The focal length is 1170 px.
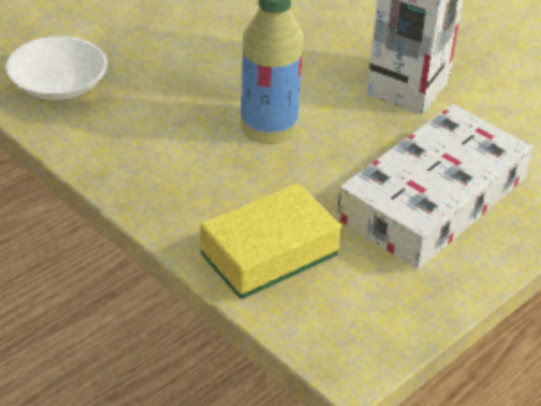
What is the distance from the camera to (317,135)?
1160mm

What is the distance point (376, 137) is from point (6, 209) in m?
1.043

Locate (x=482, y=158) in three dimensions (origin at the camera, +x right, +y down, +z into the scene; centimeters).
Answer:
(19.7, -4.1, 107.9)

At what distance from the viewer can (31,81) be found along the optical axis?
3.934 ft

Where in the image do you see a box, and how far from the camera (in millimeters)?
(434, 185), 1048 millimeters

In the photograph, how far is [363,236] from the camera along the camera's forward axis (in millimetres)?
1054

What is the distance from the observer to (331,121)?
1.178 meters

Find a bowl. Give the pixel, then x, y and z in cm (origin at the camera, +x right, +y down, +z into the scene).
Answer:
(56, 67), at (-21.8, -13.9, 122.0)

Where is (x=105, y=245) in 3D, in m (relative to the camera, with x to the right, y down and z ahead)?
(-0.274, 0.070, 1.985)

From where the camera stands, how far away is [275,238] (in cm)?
99.6

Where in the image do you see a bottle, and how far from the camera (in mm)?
(272,69), 1086 mm

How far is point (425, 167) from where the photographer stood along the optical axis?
3.497 ft

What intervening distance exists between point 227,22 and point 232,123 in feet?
0.587

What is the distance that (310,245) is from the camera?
1002mm

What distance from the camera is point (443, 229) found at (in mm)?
1023
